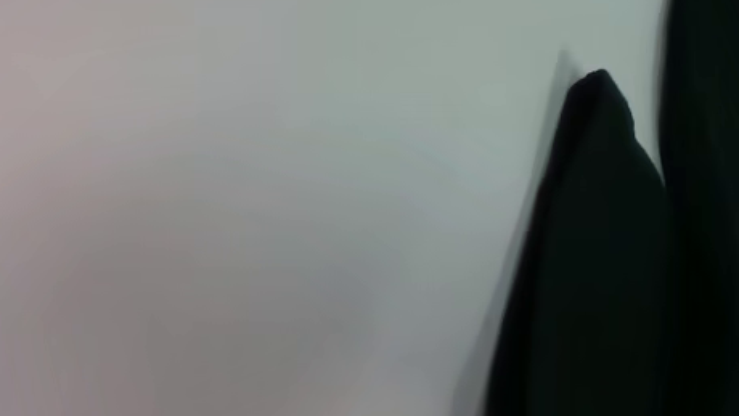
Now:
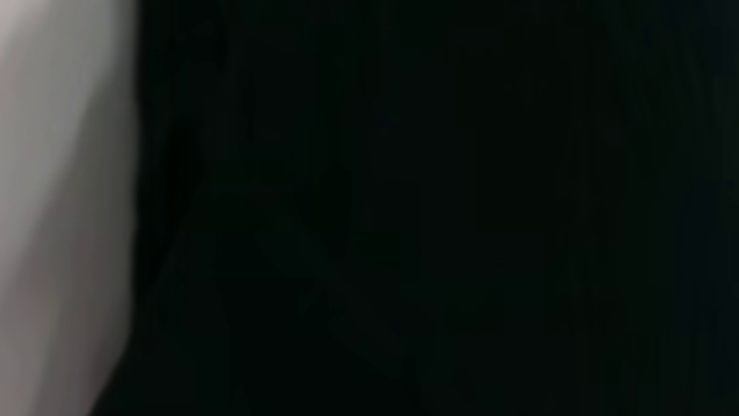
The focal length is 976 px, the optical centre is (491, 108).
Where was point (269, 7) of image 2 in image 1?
[738, 164]
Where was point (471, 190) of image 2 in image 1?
out of view
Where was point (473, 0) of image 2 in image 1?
out of view
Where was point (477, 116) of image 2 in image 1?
out of view
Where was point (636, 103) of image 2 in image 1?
out of view
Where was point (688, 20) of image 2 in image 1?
out of view
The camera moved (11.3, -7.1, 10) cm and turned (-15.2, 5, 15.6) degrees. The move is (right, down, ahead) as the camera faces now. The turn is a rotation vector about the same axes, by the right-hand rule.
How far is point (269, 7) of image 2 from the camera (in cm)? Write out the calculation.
In image 1: (738, 164)
Lens distortion: small
Without the rotation = (738, 164) rotated by (15.2, -5, -15.6) degrees = (626, -152)
Disparity in x = 626 - 269 = 357 px
Pixels from centre = 626 - 491 = 135 px
Depth = (focal length * move right - pixels from centre * move ahead) / disparity = (976 * 11.3 - 135 * 10) / 357 = (11028.8 - 1350) / 357 = 9678.8 / 357 = 27.1 cm
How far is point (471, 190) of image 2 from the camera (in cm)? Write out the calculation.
In image 1: out of view, so can't triangulate
Depth ≈ 32.8 cm
